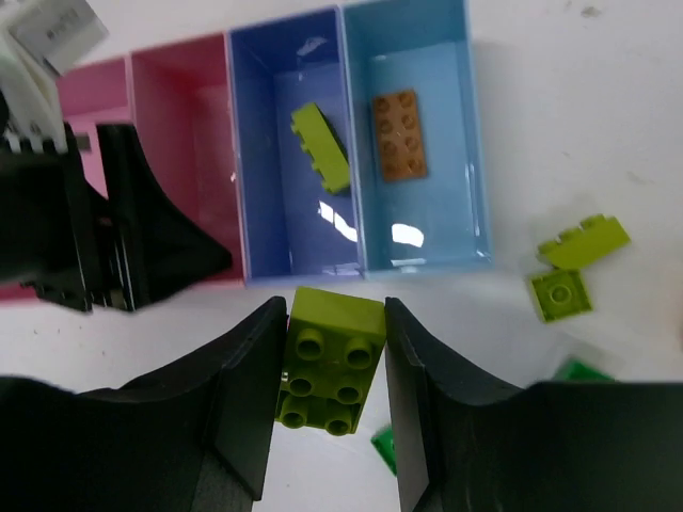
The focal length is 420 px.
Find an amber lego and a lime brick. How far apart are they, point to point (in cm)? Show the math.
Amber lego: pixel (399, 133), depth: about 30.0 cm
Lime brick: pixel (332, 368), depth: about 13.2 cm
Offset across the image: about 12.9 cm
Depth offset = 30.0 - 13.2 = 16.8 cm
Straight-line distance = sqrt(offset across the image^2 + depth offset^2) = sqrt(12.9^2 + 16.8^2) = 21.2 cm
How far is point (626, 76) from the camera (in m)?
0.281
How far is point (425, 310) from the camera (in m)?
0.309
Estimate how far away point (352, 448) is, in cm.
32.1
